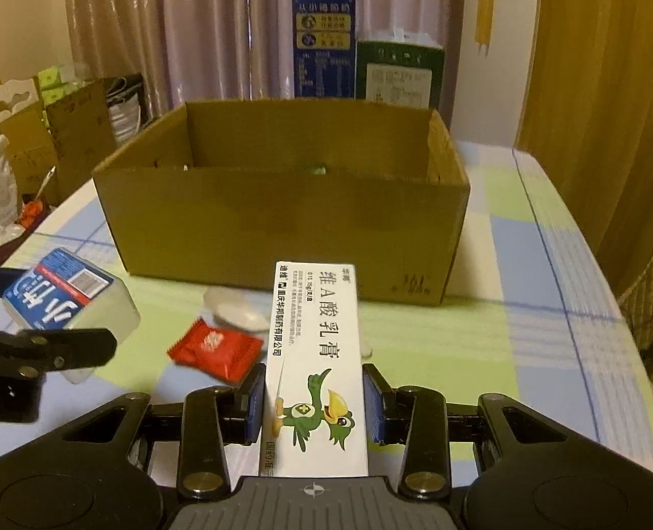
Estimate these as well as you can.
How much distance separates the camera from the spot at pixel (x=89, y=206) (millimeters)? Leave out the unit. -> 486
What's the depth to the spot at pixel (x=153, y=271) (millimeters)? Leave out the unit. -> 363
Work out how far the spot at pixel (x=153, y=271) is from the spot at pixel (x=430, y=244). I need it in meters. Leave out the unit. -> 0.271
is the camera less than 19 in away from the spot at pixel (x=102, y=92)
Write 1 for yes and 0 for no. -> 0
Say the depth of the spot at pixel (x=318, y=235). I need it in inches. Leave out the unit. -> 12.2
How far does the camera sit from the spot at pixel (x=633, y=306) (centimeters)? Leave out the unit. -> 69.3
